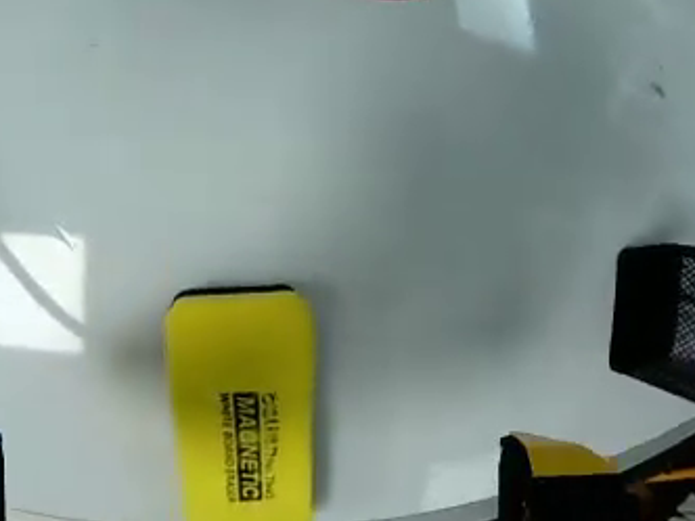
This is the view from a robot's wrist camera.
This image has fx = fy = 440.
Input: Estimate how far the spot at pixel (x=474, y=429) lies from the spot at pixel (x=204, y=488) in the physical scene. [metres] Round it.
Output: 0.13 metres
Input: between the spot at pixel (x=474, y=429) and the spot at pixel (x=359, y=143) which is further from camera
Output: the spot at pixel (x=474, y=429)
Input: Can you estimate how far the spot at pixel (x=55, y=471) is from the spot at pixel (x=141, y=65) in metres? Round it.
Output: 0.18 metres
